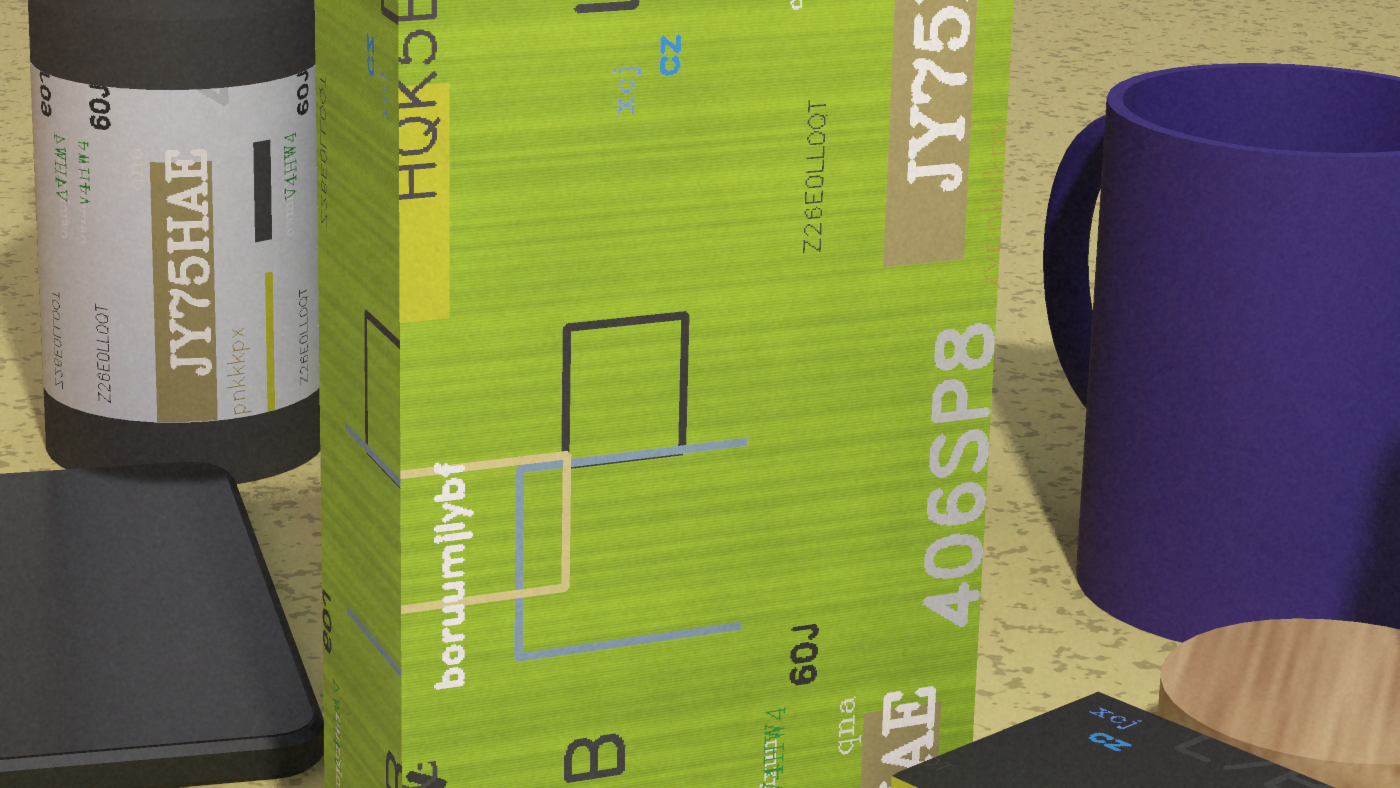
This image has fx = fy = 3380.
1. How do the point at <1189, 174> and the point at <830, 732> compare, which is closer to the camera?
point at <830, 732>
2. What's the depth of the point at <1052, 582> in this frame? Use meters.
0.680
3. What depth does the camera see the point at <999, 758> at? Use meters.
0.516
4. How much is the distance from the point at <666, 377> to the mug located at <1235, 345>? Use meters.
0.181
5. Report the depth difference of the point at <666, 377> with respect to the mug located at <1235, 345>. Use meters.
-0.147
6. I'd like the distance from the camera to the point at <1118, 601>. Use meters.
0.662
